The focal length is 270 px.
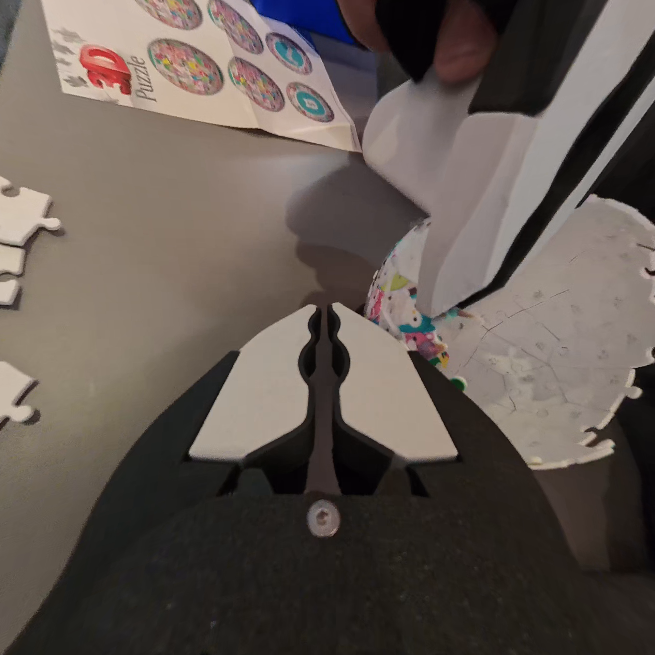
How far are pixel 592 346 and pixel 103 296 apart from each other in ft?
0.79

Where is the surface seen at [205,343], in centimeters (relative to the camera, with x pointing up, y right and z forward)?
(-0.8, -6.1, 13.8)

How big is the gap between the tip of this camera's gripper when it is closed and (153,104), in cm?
16.4

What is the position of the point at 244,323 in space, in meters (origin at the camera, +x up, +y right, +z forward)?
(0.002, -0.046, 0.151)

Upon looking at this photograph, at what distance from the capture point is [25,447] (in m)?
0.10

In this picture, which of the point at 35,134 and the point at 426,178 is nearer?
the point at 426,178

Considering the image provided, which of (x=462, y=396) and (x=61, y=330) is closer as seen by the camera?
(x=462, y=396)

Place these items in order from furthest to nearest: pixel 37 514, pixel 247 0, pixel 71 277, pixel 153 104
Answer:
pixel 247 0
pixel 153 104
pixel 71 277
pixel 37 514

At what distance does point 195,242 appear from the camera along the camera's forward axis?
15.2cm

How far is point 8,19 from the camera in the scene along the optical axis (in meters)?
0.14

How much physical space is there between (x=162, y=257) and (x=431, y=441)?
0.15 metres

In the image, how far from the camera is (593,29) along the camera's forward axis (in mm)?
46

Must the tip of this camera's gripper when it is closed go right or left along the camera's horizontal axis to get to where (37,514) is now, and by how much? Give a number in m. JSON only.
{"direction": "left", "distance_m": 0.097}

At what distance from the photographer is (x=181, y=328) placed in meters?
0.14

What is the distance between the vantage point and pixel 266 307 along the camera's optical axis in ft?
0.53

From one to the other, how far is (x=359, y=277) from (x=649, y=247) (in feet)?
0.47

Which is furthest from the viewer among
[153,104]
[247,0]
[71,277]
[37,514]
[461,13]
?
[247,0]

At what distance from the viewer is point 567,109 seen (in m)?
0.06

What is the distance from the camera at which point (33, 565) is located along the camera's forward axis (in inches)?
3.53

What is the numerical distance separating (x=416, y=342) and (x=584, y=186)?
6.9cm

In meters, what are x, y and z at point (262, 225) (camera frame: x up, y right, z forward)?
(0.066, -0.042, 0.178)

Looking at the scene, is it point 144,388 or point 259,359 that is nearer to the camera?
point 259,359

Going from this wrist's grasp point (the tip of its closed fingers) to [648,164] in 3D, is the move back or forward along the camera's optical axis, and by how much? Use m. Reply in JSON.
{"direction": "forward", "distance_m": 0.107}

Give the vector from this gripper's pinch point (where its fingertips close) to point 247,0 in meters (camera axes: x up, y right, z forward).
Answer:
(0.286, -0.071, 0.105)

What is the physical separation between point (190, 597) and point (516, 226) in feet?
0.33

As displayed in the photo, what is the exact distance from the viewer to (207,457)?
0.207 feet
